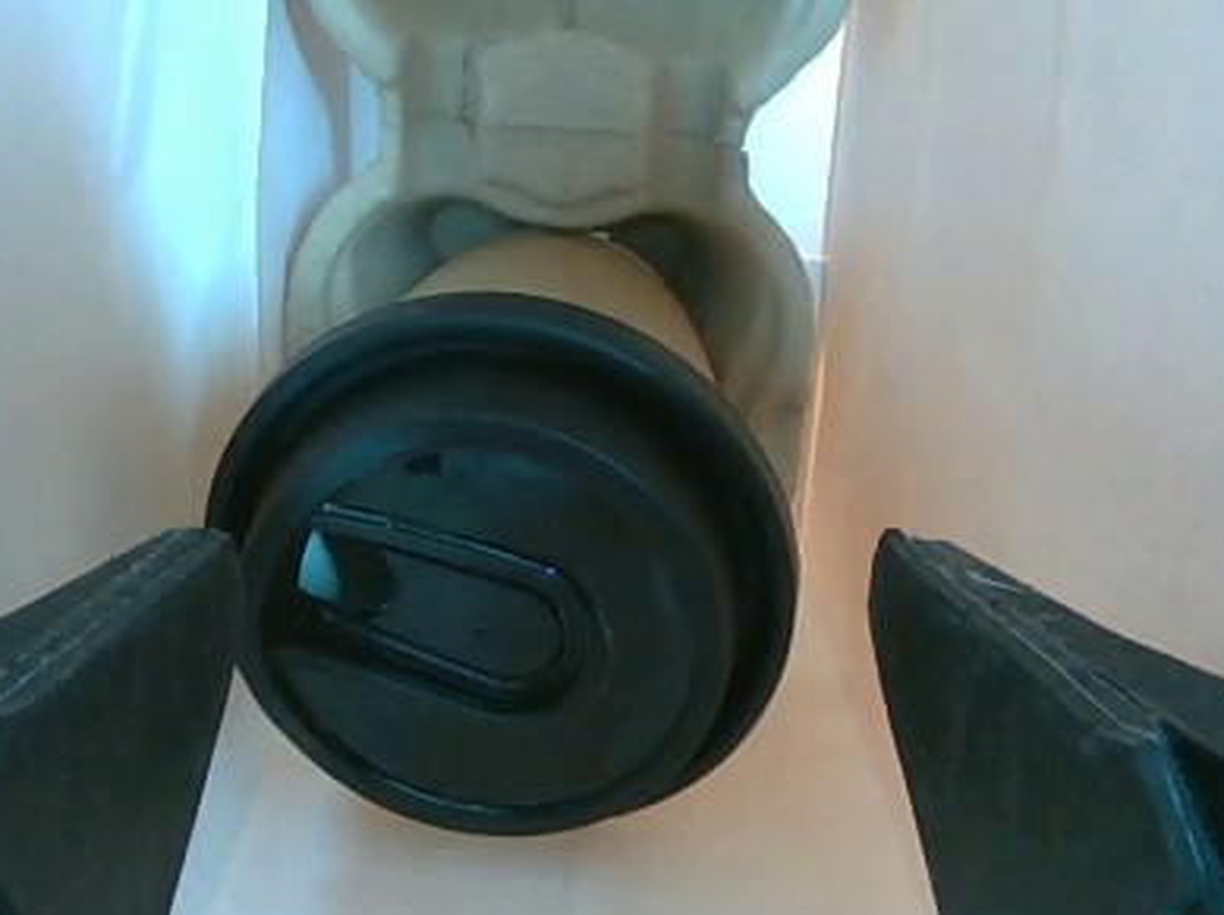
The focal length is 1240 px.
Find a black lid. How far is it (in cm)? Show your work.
Position in the image: (539, 627)
Endpoints: (452, 296), (563, 825)
Size in pixels = sqrt((563 - 452)^2 + (825 - 296)^2) = 541 px
Actual size: about 8.2 cm
Depth = focal length * actual size / size in pixels = 1240 * 8.2 / 541 = 18.8 cm
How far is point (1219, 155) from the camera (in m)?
0.177
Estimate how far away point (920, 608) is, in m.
0.131
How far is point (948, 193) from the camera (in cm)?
23.5
